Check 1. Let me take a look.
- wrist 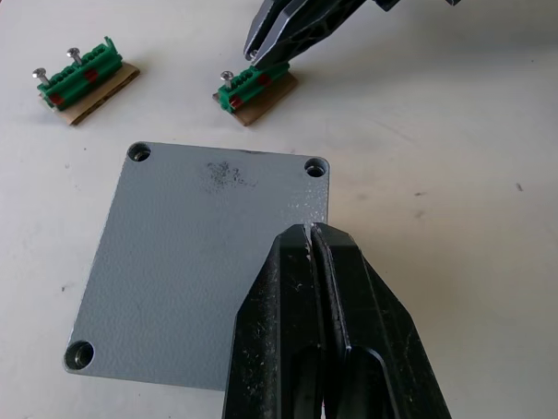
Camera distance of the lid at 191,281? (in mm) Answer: Somewhere near 102 mm.
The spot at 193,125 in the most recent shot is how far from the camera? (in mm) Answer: Close to 201 mm.
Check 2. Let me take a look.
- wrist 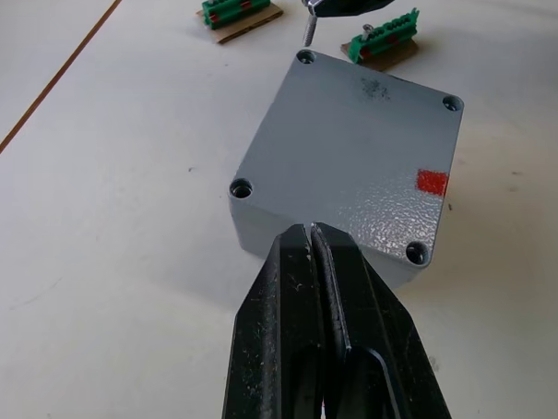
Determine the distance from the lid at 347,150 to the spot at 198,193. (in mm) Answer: roughly 84 mm
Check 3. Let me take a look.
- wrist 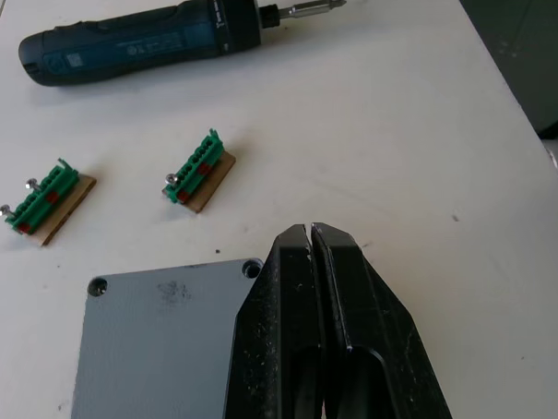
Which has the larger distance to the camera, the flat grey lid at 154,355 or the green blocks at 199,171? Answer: The green blocks is the more distant one.
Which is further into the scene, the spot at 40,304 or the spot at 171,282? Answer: It would be the spot at 40,304.
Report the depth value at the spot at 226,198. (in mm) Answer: It's about 223 mm away.
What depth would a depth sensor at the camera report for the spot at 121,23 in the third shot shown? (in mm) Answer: About 253 mm.
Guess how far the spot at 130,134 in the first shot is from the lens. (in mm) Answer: The spot at 130,134 in the first shot sits about 199 mm away.
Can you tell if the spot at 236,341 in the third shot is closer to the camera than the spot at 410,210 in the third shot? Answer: Yes
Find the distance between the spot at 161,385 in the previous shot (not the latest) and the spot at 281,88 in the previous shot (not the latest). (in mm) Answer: My estimate is 131 mm.
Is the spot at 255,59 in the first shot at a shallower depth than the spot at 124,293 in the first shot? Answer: No
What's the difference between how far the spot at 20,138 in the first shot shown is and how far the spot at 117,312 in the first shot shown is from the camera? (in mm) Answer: It's 97 mm farther away.
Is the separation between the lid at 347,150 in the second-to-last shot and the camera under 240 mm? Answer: Yes
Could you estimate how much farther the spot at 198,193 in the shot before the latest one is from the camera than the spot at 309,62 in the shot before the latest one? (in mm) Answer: The gap is 31 mm.
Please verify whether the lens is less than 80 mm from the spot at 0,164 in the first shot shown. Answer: No
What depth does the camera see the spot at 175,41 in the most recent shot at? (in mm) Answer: About 252 mm.
